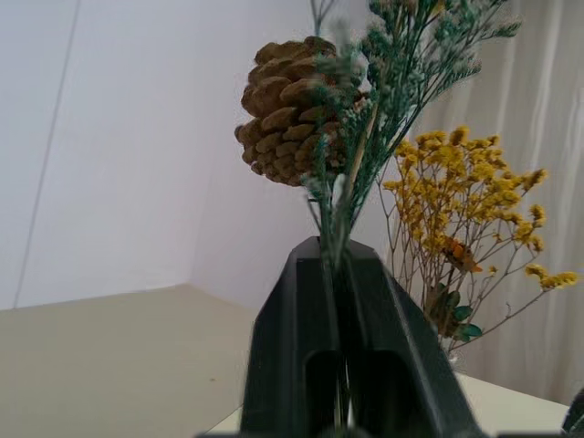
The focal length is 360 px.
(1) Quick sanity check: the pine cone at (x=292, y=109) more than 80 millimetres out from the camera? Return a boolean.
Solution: true
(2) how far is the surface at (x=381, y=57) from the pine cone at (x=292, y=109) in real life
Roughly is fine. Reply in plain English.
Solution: Roughly 27 millimetres in a straight line.
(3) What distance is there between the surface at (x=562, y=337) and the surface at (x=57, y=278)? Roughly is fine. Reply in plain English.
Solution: roughly 1192 millimetres
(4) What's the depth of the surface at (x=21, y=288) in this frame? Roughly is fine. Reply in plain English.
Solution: The surface at (x=21, y=288) sits about 544 millimetres away.
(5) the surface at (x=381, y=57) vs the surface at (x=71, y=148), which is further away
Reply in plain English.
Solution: It would be the surface at (x=71, y=148).
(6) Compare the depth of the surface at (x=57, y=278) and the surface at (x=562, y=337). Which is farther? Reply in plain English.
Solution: Farther: the surface at (x=562, y=337)
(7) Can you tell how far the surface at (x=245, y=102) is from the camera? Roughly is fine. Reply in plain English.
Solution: It's roughly 123 millimetres from the lens.
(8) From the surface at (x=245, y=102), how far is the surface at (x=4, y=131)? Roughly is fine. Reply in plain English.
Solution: Best guess: 535 millimetres.
